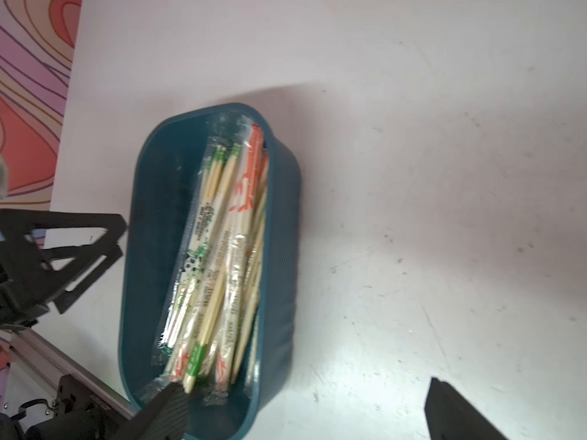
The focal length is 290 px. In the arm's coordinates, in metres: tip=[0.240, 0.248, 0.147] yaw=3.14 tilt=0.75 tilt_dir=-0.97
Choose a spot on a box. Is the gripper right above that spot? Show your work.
Box: pixel (152, 244)
Where the gripper would land: (401, 331)
Offset right in the image ≈ -0.242 m
Offset up in the image ≈ 0.067 m
Image right, in the arm's axes = (cos(yaw), sin(yaw)) = (cos(3.14), sin(3.14)) = (-1.000, 0.002)
Image up, in the arm's axes = (-sin(yaw), cos(yaw)) = (-0.002, -1.000)
Move = offset right × image right + offset up × image up = -0.242 × (-1.000, 0.002) + 0.067 × (-0.002, -1.000) = (0.242, -0.067) m
New position = tip + move = (0.240, 0.248) + (0.242, -0.067) = (0.482, 0.181) m
Length of the move = √(0.242² + (-0.067)²) = 0.251 m
Lined up (within 0.02 m)? 0.251 ≥ 0.02, so no
